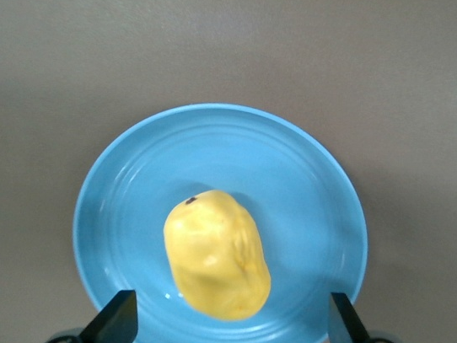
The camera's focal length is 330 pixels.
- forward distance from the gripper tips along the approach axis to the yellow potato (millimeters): 29
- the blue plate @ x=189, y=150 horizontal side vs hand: left
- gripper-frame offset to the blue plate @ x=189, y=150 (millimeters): 35 to the left / 73 up / 66 forward
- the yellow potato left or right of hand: left
